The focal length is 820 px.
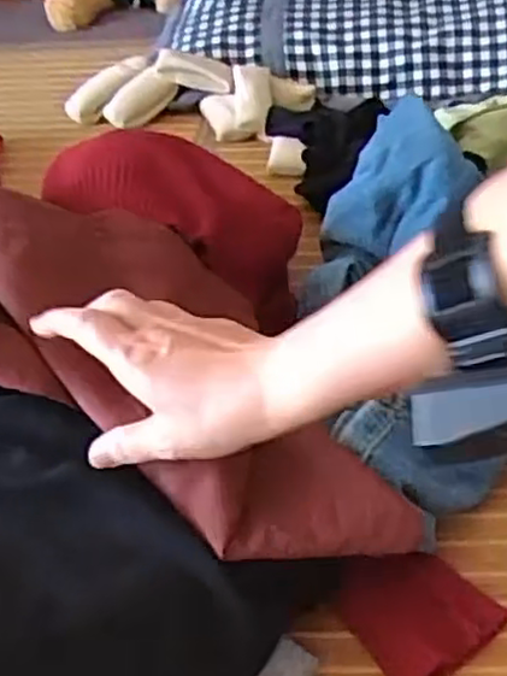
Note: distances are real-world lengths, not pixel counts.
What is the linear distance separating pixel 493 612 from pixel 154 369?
234 millimetres

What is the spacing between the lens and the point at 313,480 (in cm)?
46.5

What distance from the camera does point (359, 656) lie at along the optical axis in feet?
1.504

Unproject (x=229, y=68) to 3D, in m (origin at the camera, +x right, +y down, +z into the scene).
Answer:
(-0.024, -0.295, 0.913)

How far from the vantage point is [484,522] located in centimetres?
51.3

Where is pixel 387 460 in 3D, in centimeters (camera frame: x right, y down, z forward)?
(8.0, 7.3, 48.0)

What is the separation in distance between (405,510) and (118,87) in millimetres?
643

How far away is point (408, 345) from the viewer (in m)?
0.350

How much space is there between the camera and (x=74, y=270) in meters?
0.511

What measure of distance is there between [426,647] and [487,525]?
10.4 centimetres

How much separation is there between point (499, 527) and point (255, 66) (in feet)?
1.977

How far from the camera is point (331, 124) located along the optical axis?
2.611 feet

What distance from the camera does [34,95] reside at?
104.8 cm

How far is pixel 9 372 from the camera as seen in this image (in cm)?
48.8

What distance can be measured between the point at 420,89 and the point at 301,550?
62.5 centimetres

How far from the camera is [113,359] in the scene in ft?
1.434

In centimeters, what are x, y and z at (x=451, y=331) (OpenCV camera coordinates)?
(8.2, -0.2, 33.3)

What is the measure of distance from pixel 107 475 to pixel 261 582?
0.103 m
